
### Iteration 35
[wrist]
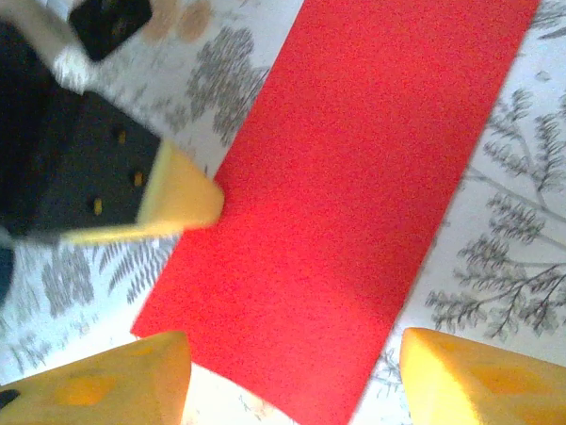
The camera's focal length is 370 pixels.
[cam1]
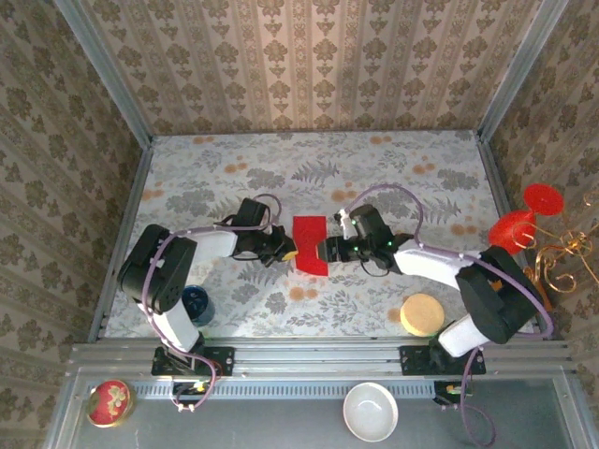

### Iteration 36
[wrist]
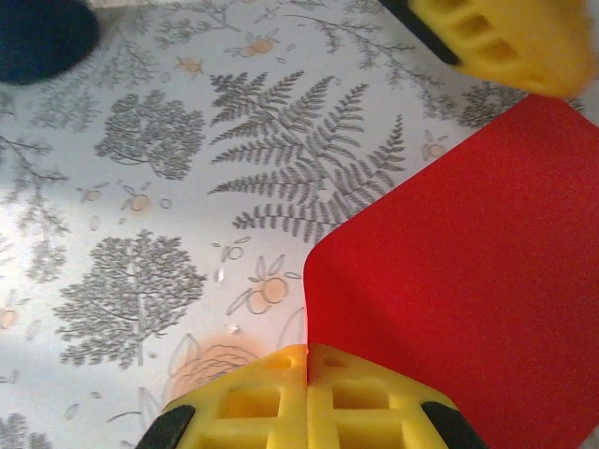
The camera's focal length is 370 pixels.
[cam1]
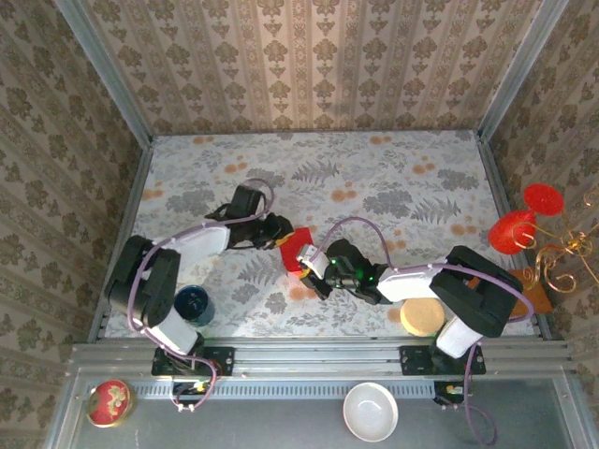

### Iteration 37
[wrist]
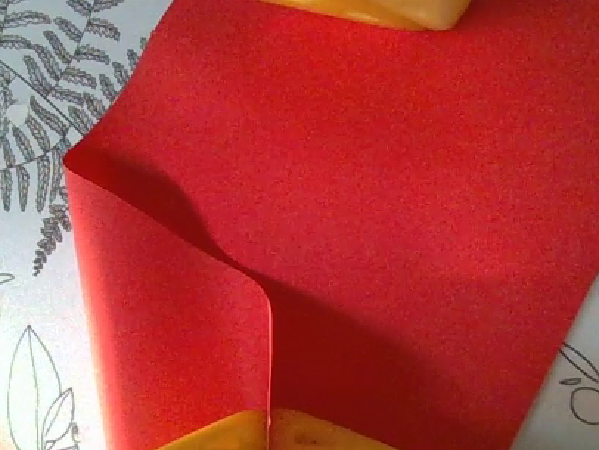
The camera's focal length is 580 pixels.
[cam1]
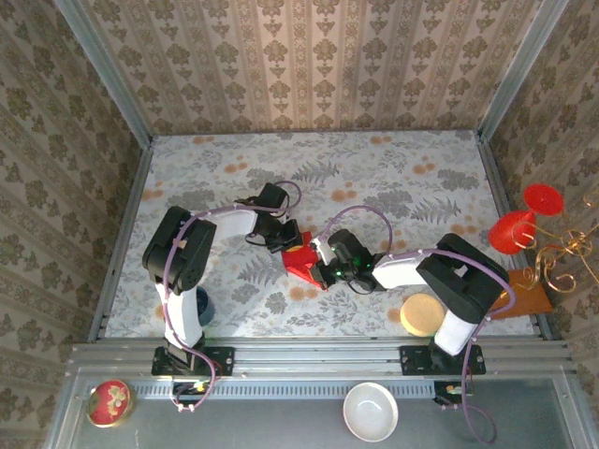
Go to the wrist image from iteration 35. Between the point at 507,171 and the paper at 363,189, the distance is 0.05 metres.
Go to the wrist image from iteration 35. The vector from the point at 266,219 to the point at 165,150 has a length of 0.06 metres.
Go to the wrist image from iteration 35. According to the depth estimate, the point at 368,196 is 0.15 metres from the camera.
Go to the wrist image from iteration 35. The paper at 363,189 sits 0.15 metres from the camera.
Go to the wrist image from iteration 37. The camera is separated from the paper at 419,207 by 0.10 metres.
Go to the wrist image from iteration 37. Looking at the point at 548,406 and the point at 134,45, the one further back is the point at 134,45.
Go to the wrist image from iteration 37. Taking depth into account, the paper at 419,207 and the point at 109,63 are 0.08 metres apart.
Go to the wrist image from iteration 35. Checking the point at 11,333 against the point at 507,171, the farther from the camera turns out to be the point at 11,333.
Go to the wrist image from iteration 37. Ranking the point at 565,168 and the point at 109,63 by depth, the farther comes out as the point at 109,63.
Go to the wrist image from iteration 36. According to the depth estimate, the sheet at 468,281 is 0.14 metres from the camera.
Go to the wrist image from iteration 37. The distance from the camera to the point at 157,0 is 0.13 metres.
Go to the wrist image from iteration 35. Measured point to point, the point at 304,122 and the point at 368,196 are 0.05 metres apart.
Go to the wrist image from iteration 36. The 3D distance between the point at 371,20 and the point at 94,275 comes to 0.21 metres.
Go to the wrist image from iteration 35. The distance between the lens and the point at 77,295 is 0.27 metres.
